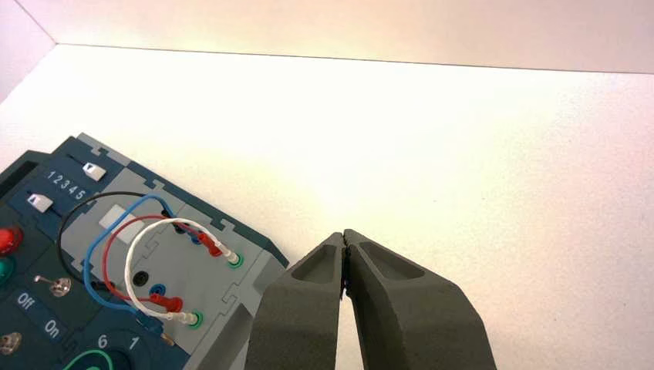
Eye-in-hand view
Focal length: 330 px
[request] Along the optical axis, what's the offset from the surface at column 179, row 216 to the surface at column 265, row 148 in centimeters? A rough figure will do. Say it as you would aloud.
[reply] fourteen centimetres
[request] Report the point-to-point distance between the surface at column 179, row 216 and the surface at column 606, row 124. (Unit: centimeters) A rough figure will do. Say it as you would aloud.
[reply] fifty centimetres
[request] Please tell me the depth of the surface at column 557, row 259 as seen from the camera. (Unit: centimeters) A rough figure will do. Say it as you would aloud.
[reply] thirty-three centimetres
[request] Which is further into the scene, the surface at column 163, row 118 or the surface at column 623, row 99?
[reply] the surface at column 163, row 118
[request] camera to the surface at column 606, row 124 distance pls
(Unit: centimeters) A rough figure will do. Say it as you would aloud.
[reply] thirty-nine centimetres
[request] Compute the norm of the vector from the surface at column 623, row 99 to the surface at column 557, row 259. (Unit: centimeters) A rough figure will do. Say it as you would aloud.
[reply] twenty-four centimetres
